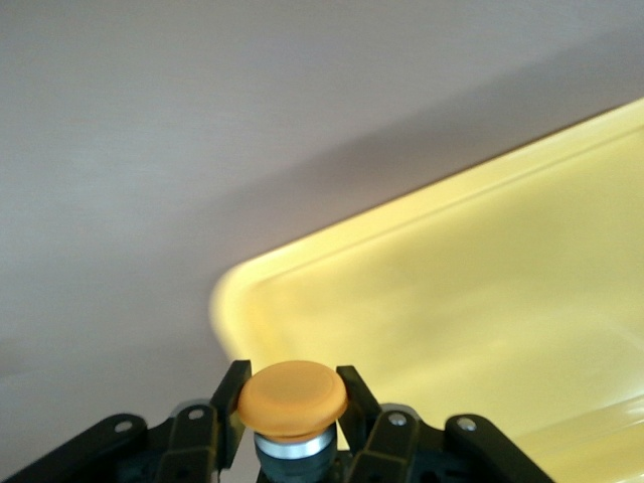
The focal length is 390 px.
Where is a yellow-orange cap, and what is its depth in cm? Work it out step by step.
Position in the image: (294, 397)
Endpoints: (238, 401), (346, 401)
Apparent size = 346 - 238 = 108 px
Actual size: about 3.7 cm
Depth = focal length * actual size / apparent size = 390 * 3.7 / 108 = 13.4 cm
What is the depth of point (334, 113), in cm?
24.3
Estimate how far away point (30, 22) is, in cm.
23.1
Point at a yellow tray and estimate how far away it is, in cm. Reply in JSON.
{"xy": [484, 294], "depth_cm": 27.0}
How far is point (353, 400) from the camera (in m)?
0.127
